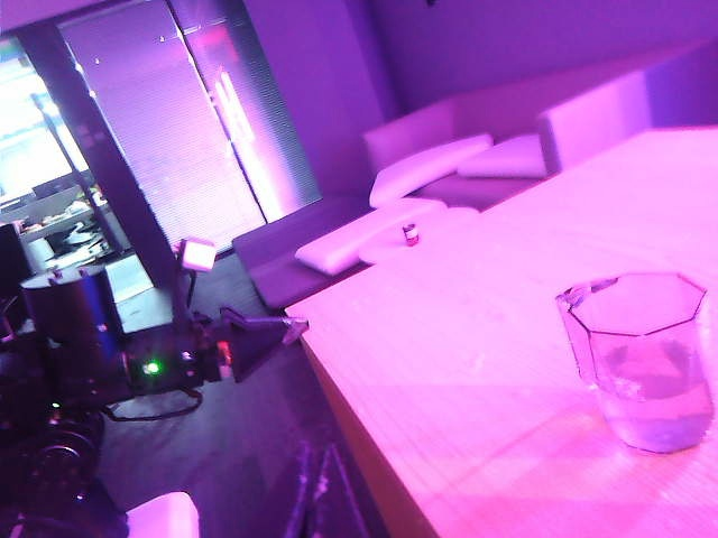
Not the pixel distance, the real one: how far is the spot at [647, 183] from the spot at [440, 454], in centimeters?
about 60.2 cm

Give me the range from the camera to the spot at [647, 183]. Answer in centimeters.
about 79.7 cm

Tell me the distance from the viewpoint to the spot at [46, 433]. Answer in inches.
about 15.3 in

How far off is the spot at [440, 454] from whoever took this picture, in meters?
about 0.425 m

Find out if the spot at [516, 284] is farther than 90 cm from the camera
no

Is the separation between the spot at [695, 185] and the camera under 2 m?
yes

